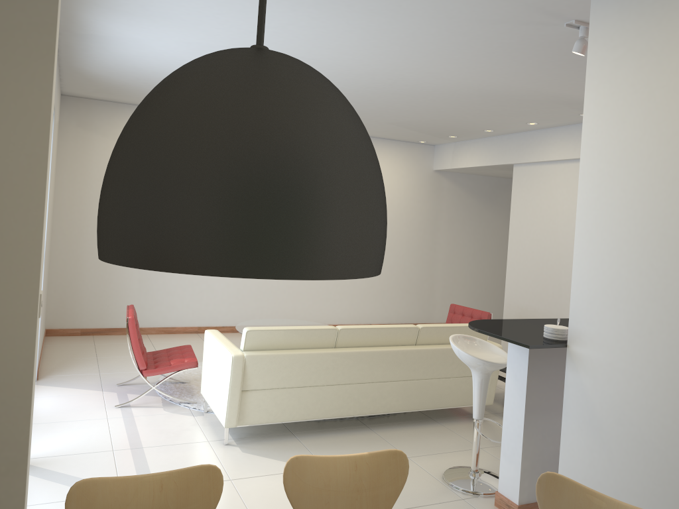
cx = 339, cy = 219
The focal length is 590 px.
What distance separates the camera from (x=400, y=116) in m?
7.69

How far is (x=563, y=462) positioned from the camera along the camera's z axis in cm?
318

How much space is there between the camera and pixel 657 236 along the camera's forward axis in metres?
2.76

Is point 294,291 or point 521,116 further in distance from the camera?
point 294,291

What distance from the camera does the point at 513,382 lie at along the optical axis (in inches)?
149

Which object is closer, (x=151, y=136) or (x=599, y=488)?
(x=151, y=136)

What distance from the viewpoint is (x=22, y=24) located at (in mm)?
2412

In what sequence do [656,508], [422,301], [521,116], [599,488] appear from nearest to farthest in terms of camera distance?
[656,508], [599,488], [521,116], [422,301]

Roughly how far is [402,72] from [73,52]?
3087 millimetres

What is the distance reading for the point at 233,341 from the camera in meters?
8.18

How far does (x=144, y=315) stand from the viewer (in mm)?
8241

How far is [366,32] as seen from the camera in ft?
14.2

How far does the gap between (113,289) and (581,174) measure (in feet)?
21.9

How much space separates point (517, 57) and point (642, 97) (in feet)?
6.36

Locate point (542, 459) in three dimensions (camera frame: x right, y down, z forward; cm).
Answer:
(130, 153, 375)

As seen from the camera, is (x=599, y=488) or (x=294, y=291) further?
(x=294, y=291)

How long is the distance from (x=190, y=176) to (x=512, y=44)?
3920mm

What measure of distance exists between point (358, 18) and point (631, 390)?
9.27 feet

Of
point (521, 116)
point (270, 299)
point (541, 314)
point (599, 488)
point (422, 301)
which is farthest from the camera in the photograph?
point (422, 301)

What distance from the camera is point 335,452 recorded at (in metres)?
4.55

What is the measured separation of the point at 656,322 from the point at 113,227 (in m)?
2.57

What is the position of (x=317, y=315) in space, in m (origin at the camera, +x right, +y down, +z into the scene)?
(-0.35, 1.52, 9.35)

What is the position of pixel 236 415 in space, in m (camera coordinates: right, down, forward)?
(-0.79, 1.49, 4.48)
